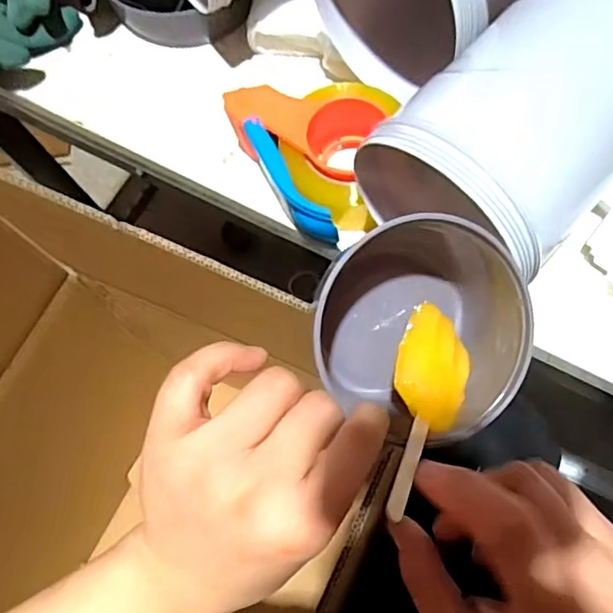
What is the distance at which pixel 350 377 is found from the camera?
32.9 centimetres

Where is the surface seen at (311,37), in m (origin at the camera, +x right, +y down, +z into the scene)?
(0.012, -0.256, 0.594)

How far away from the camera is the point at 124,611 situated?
249mm

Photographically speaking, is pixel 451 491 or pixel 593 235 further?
pixel 593 235

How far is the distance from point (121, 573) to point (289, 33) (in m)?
0.519

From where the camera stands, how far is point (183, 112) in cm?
61.8

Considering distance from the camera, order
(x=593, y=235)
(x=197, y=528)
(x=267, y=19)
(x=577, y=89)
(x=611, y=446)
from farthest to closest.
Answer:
1. (x=611, y=446)
2. (x=267, y=19)
3. (x=593, y=235)
4. (x=577, y=89)
5. (x=197, y=528)

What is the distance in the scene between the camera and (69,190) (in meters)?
0.999

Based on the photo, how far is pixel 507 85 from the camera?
39.7 cm

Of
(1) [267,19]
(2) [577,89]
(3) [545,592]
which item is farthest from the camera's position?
(1) [267,19]

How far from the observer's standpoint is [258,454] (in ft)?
0.736

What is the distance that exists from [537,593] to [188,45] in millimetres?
631

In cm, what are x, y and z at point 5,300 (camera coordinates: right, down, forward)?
(-32.4, 0.3, 68.3)

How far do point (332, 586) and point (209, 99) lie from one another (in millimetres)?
490

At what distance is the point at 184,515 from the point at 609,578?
16.9cm

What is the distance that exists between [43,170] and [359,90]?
23.81 inches

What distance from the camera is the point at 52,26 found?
0.654 meters

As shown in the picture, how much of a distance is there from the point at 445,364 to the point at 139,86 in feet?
1.606

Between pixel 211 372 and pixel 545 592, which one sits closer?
pixel 545 592

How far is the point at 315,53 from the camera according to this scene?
1.964 ft

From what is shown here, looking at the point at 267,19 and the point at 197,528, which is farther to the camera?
the point at 267,19

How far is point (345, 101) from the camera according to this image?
52.3 centimetres

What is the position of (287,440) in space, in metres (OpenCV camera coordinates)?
(-0.007, 0.058, 0.231)
